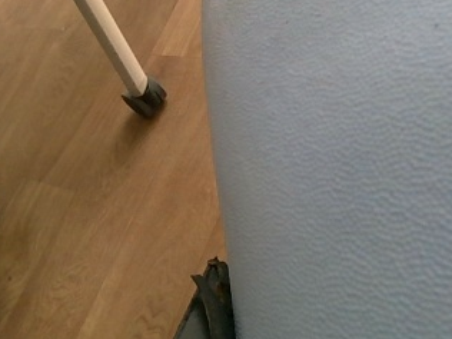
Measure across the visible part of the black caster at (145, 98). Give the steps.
True span ≈ 4.9 cm
Opposite edges: (133, 110), (160, 84)
Apparent span = √((160 − 133)² + (110 − 84)²) = 37 px
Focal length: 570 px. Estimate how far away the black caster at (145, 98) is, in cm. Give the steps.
Distance from the camera = focal length × true span ÷ apparent span = 570 × 4.9 ÷ 37 = 75.5 cm
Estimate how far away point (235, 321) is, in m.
0.073
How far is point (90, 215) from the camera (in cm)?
72.3
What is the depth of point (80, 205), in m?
0.739
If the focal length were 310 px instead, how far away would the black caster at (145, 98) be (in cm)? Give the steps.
Distance from the camera = focal length × true span ÷ apparent span = 310 × 4.9 ÷ 37 = 41.1 cm
